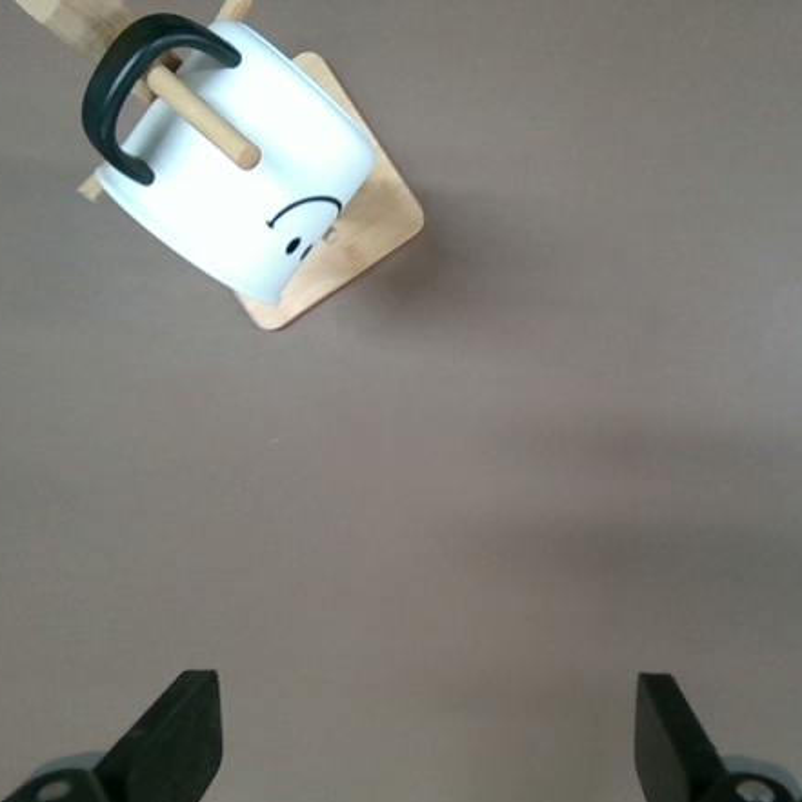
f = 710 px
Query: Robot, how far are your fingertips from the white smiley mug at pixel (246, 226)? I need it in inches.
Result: 8.6 inches
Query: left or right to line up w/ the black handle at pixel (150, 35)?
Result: left
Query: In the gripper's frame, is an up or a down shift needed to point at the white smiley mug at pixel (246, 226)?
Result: up
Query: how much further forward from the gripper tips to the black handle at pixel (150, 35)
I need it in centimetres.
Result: 10.1 centimetres
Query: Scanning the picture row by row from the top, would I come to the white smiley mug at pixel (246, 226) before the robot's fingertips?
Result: yes
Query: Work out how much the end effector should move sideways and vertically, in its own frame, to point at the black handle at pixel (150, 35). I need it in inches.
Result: left 4.1 inches / up 7.8 inches
